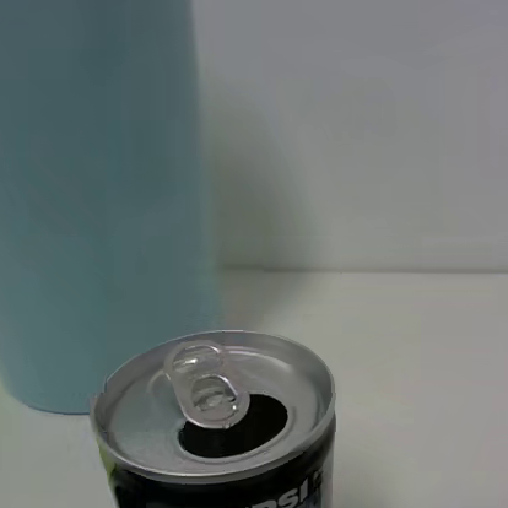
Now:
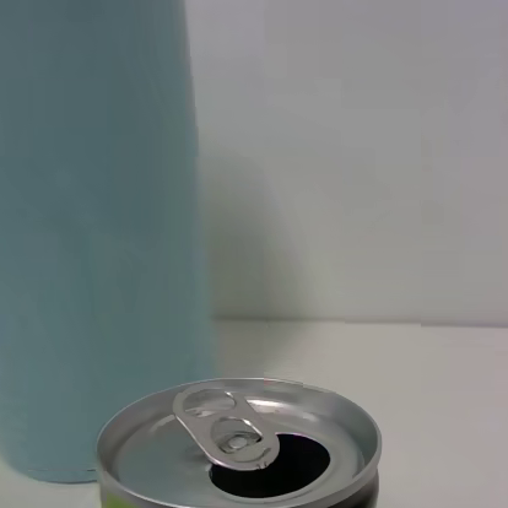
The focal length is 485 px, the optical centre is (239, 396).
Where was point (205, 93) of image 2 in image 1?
[206, 31]
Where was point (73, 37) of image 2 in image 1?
out of view
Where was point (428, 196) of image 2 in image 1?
[431, 138]
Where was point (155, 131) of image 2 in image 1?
[149, 46]
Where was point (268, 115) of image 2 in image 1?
[269, 54]
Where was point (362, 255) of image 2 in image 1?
[364, 202]
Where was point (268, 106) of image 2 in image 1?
[269, 44]
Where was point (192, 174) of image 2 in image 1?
[188, 99]
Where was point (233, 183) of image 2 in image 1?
[235, 127]
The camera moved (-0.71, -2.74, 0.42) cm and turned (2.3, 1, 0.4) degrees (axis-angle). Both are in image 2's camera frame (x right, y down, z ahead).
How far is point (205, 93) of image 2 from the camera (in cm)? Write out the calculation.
Same point in image 1: (206, 31)
Lens distortion: too large to triangulate
Depth ≈ 33.9 cm
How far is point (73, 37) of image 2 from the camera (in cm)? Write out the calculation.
Same point in image 1: out of view, so can't triangulate
Depth ≈ 16.2 cm
